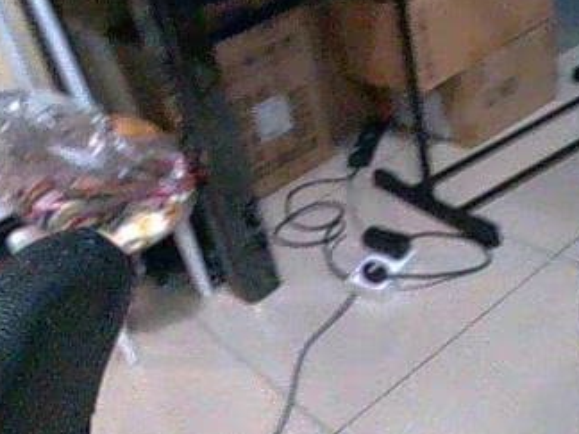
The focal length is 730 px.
How far apart are point (354, 359) and point (115, 218) in real space, point to point, in m? Roughly is fine.
Answer: 0.5
Find the distance between point (345, 363) and the camera. Answer in m. Roughly is fine.
Answer: 1.2
What is the distance between point (213, 227) and point (8, 299), measured point to point, in m? Roughly is fine.
Answer: 1.3
What's the straight distance from point (419, 84) over to point (345, 363), in m? Roughly is fine.
Answer: 0.5
I want to know how far point (374, 299) is from the camera. Answer in m. Roughly is fine.
Answer: 1.3
Depth reading at point (115, 218), in m? Roughly is fine.
Answer: 1.2
Find the distance between point (419, 84) and the camera. Answer in m. Roughly is fine.
Answer: 1.4
From where this photo was taken, how far away is point (354, 359), in m? Roughly is fine.
Answer: 1.2
